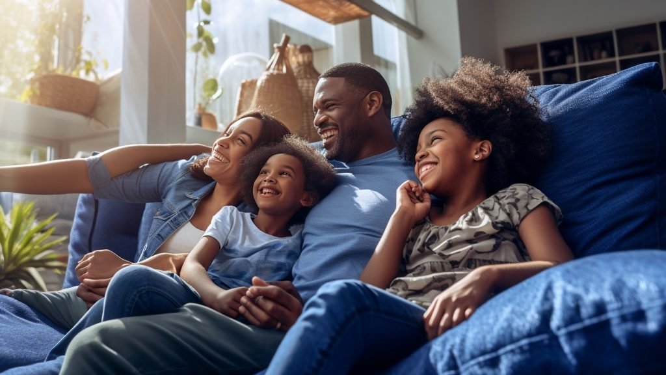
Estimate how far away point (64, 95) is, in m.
2.805
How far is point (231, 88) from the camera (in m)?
3.381
